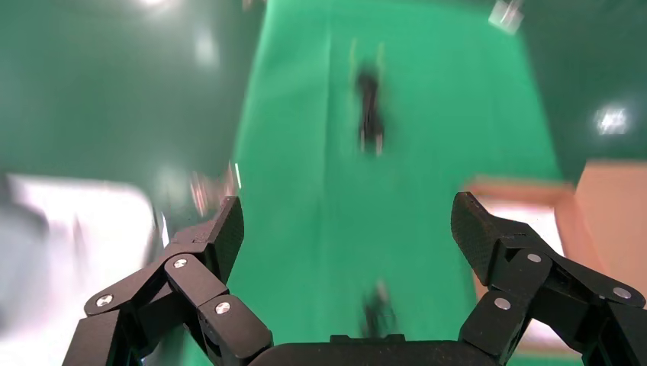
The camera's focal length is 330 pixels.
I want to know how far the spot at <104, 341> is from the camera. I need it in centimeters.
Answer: 7 cm.
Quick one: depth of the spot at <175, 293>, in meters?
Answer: 0.10 m.
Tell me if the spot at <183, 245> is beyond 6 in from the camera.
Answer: No.
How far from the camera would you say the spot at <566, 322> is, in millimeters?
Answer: 94 mm.
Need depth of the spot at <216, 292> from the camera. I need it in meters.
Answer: 0.09 m.
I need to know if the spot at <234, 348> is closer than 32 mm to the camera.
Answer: No.
